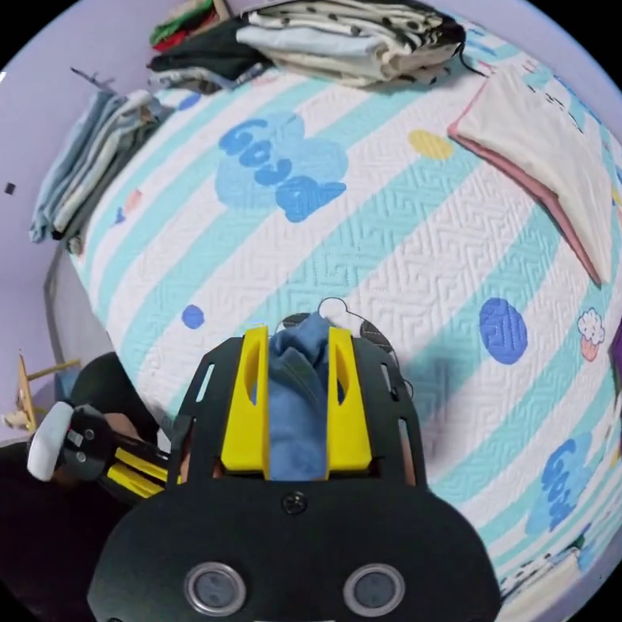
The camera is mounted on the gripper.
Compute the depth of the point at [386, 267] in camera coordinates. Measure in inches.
The camera is 7.5 in from the point at [386, 267].
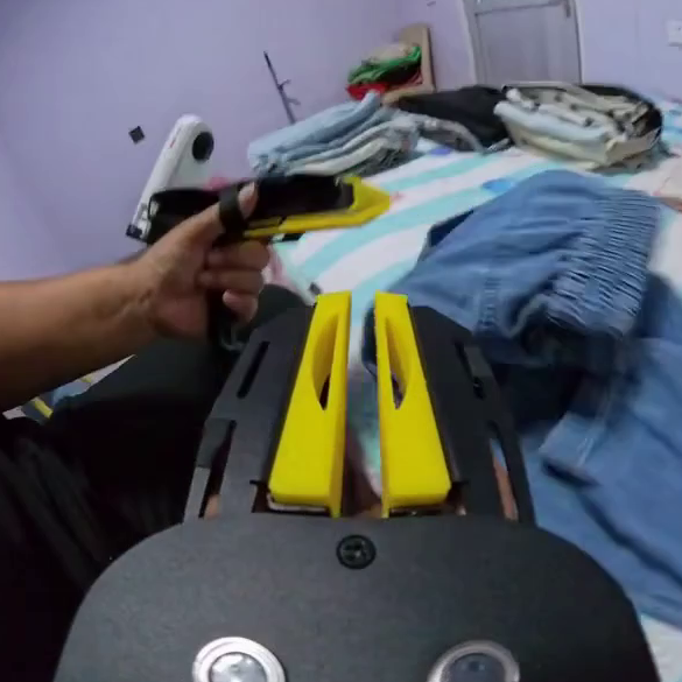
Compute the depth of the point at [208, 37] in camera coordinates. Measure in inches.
The camera is 76.9 in from the point at [208, 37].
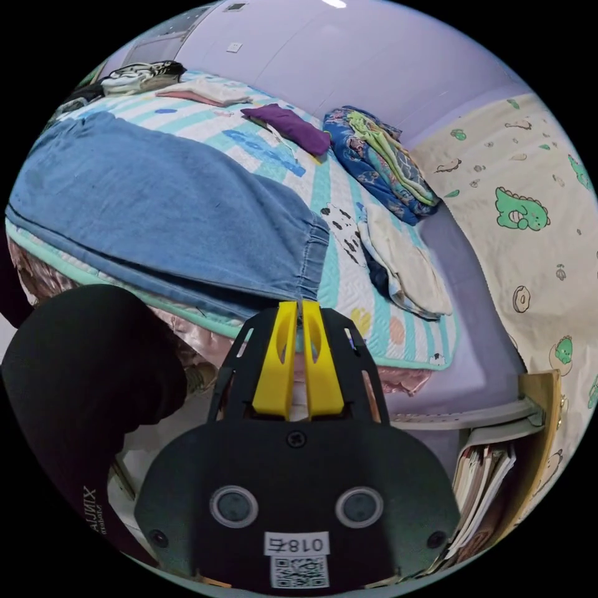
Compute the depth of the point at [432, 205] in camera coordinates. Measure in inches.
The camera is 31.2 in from the point at [432, 205].
